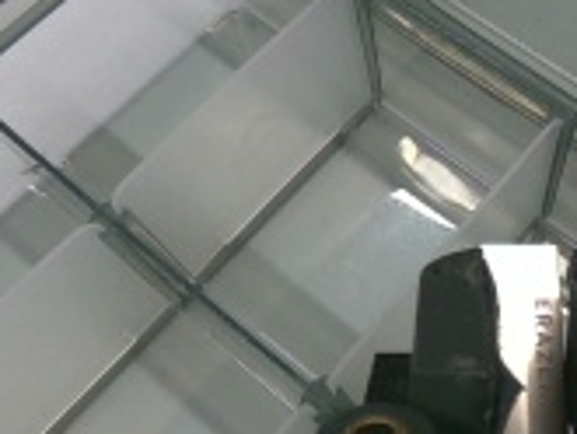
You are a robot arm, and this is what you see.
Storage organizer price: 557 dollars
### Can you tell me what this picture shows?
It shows a close view into a clear plastic container split into sections by frosted dividers, with part of a dark gripper at the lower right.

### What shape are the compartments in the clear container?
Rectangular

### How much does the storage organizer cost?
The storage organizer costs 557 dollars.

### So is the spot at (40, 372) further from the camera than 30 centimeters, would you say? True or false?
false

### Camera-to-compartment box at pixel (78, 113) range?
19.1 centimeters

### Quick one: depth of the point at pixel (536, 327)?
9.0 centimeters

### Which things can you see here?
I can see a clear divided container with frosted dividers and a dark gripper part with a white, lettered covering.

